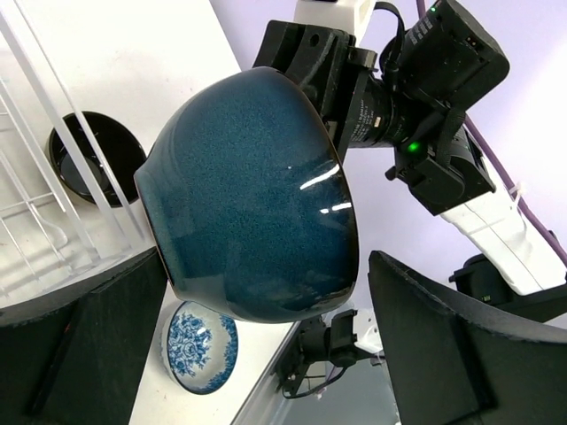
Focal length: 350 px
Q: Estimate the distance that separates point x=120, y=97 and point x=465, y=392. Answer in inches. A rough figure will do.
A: I get 22 in.
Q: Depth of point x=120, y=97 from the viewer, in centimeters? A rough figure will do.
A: Maybe 50 cm.
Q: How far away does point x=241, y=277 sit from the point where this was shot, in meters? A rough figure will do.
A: 0.12 m from the camera.
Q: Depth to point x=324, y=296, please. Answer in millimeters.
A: 127 mm from the camera.
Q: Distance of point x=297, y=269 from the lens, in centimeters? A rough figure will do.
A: 12 cm from the camera.
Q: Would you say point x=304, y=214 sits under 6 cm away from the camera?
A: No
